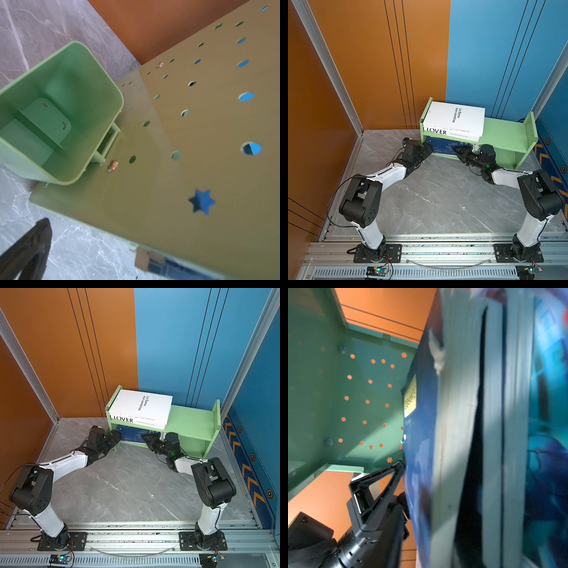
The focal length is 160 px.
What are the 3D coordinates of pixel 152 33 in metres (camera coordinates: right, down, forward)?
(0.024, -0.199, 0.314)

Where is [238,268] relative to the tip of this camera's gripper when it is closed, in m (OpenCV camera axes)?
(0.035, -0.017, -0.050)

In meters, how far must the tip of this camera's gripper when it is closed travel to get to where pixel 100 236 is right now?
0.159

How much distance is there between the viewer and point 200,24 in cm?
29.5

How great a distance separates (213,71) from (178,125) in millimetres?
48

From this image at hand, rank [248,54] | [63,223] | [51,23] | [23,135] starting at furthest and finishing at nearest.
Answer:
[51,23]
[63,223]
[23,135]
[248,54]

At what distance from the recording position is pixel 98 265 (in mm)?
215

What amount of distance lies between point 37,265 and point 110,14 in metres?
0.362

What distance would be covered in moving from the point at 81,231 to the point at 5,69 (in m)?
0.203

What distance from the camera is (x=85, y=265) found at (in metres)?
0.201

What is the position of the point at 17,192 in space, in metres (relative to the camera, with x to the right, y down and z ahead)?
(-0.128, 0.051, 0.154)

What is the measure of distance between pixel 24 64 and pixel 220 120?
216mm

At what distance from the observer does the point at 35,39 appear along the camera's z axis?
0.190 metres

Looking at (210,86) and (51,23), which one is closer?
(210,86)

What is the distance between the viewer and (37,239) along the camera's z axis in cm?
7.5

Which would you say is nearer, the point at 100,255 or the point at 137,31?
the point at 100,255

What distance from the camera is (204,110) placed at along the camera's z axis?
0.300 feet

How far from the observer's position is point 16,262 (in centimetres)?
6.2

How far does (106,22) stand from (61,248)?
0.363m

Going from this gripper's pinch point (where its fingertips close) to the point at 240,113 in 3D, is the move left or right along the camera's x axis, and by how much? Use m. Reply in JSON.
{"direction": "right", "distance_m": 0.055}

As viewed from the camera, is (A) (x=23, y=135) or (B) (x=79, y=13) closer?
(A) (x=23, y=135)

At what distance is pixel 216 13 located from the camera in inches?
10.97

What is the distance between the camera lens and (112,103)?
0.143 m

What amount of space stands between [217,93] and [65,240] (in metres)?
0.215

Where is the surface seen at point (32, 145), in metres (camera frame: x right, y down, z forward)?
(-0.121, 0.006, 0.166)

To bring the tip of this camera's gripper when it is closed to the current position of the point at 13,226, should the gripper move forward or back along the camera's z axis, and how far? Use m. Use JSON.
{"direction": "forward", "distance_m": 0.054}

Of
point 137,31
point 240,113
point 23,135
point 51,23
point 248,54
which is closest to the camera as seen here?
point 240,113
